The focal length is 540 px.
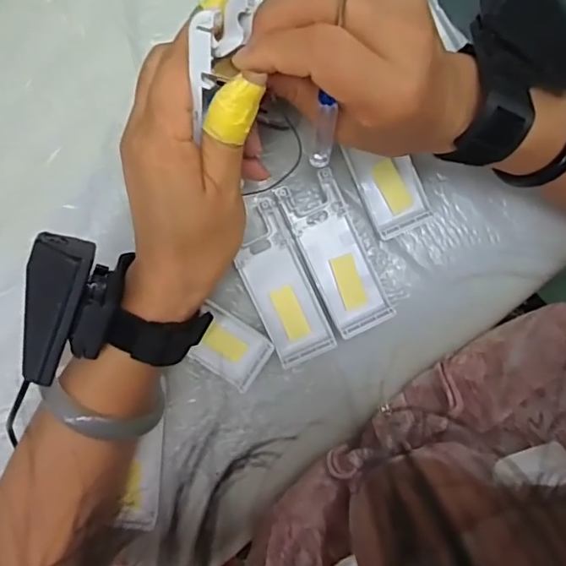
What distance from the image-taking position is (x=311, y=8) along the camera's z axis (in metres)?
0.222

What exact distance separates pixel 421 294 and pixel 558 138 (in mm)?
126

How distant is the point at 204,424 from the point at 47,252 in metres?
0.173

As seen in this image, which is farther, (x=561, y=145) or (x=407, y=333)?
(x=407, y=333)

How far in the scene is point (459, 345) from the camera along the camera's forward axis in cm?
37.9

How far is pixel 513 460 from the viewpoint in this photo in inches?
10.22

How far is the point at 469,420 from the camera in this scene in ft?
1.083

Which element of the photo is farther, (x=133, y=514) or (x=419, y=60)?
(x=133, y=514)

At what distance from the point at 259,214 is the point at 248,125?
0.111 m

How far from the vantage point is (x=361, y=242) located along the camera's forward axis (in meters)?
0.355

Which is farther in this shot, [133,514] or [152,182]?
[133,514]

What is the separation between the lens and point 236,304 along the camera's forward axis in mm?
361

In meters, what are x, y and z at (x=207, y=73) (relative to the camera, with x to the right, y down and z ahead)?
(-0.033, -0.092, 0.237)

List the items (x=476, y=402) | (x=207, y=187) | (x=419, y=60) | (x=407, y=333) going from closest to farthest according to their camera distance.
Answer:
(x=419, y=60) → (x=207, y=187) → (x=476, y=402) → (x=407, y=333)

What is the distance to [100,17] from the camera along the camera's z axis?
1.098 feet

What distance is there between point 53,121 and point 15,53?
0.046 m

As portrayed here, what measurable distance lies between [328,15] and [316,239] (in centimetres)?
15.6

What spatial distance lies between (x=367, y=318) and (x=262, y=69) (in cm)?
17.9

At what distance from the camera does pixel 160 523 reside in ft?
1.199

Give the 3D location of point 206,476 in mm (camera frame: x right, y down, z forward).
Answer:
(-52, 132, 371)

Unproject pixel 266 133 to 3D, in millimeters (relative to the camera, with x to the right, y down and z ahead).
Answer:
(-10, -96, 346)

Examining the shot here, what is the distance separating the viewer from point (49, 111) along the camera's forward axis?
343 mm

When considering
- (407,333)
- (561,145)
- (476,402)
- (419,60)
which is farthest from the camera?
(407,333)
